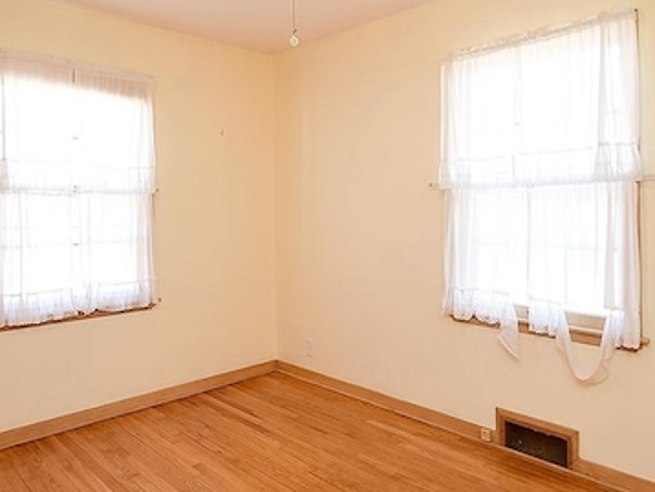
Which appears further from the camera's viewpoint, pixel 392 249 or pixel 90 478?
pixel 392 249

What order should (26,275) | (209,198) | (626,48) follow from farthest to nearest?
(209,198) > (26,275) > (626,48)

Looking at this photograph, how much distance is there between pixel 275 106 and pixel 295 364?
2.30 m

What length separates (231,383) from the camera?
13.9ft

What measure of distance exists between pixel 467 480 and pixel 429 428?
0.64m

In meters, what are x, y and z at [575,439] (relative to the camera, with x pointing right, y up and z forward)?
(1.34, -1.05, 2.79)

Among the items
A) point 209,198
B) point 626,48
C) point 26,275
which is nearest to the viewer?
point 626,48

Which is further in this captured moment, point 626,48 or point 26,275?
point 26,275

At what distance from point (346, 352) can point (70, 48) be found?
2.94 metres

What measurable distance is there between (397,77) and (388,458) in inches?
97.9

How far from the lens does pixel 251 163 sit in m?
4.34

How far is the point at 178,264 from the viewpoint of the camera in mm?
3887

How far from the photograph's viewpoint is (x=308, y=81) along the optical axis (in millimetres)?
4129

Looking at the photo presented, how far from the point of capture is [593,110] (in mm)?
2598

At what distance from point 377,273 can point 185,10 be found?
7.49 feet

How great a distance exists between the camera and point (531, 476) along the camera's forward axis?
109 inches

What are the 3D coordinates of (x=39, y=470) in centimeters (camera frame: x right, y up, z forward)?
(-162, -126, 280)

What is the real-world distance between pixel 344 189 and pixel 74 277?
2.04 metres

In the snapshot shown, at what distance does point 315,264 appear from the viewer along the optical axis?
4187mm

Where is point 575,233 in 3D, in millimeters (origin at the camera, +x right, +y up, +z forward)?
(1319, 73, 2711)

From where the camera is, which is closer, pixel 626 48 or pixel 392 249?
pixel 626 48

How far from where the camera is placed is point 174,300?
153 inches

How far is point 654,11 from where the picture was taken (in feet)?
7.98
